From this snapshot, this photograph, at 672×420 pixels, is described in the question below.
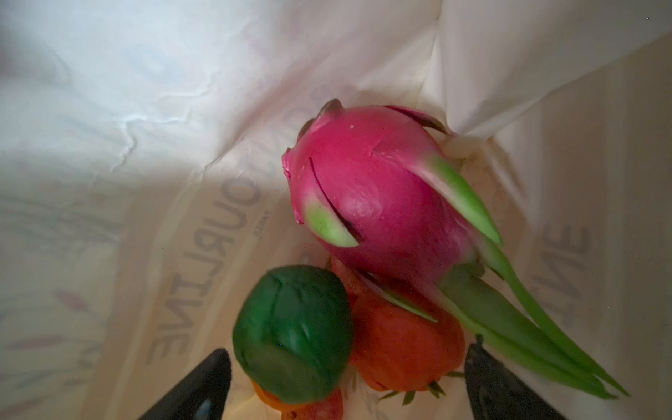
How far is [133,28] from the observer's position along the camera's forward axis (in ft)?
0.25

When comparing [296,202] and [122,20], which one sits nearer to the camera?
[122,20]

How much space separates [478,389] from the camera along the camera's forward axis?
0.263 feet

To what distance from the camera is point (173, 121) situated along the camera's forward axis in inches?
4.03

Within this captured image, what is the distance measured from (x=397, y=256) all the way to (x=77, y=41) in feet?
0.41

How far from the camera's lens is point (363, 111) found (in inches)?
4.24

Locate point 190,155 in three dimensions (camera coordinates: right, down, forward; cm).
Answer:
(-7.0, -2.4, 11.9)

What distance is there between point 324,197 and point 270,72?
0.177 ft

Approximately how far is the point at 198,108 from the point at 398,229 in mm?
95

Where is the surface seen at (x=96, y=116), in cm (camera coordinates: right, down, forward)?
(-8.6, -3.1, 9.1)

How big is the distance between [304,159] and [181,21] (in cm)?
5.6

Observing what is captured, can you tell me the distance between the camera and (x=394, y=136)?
10.2 centimetres

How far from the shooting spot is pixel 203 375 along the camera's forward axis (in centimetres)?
7.5

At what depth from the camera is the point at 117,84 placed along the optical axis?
0.09 meters

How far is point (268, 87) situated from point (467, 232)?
0.10m

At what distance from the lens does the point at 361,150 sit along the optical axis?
0.10m

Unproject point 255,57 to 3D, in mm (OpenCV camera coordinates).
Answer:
(-31, -55, 96)

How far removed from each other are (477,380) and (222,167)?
0.486ft

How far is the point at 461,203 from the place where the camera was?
94 mm

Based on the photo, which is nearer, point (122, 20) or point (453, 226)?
point (122, 20)
